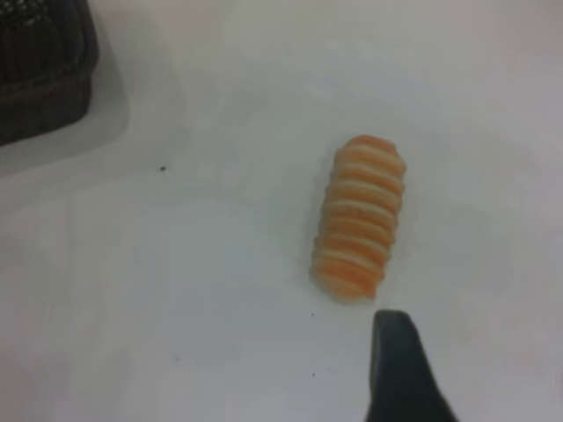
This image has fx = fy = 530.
Distance of point (52, 150) relative to point (376, 72)? [inches] No need to be exact. Say it as you would aloud.
Answer: thirteen inches
What distance separates point (102, 45) from the camera? [inches] No need to be exact. Say it as you would aloud.
Answer: twenty-one inches
What is the true 3D distance from point (293, 333) to point (59, 228)? [inches] No need to be exact. Say it as you would aloud.
Answer: nine inches
Point (59, 228) — depth? [inches] No need to be exact. Say it as you would aloud.
Answer: eighteen inches
Estimate how far from the lens point (546, 108) is. [inches] No need to be exact. Say it as you would aloud.
Answer: twenty inches
Estimate the extra distance from the camera to point (376, 72) compared with point (293, 333). [inches] No need to be exact. Say it as you would aloud.
Answer: four inches
what is distance of point (281, 263) to the camera
[inches] No need to be exact. Say it as you would aloud.
Answer: eighteen inches
Depth reading at point (52, 150)? [inches] No need to be exact. Say it as you would aloud.
Answer: nineteen inches
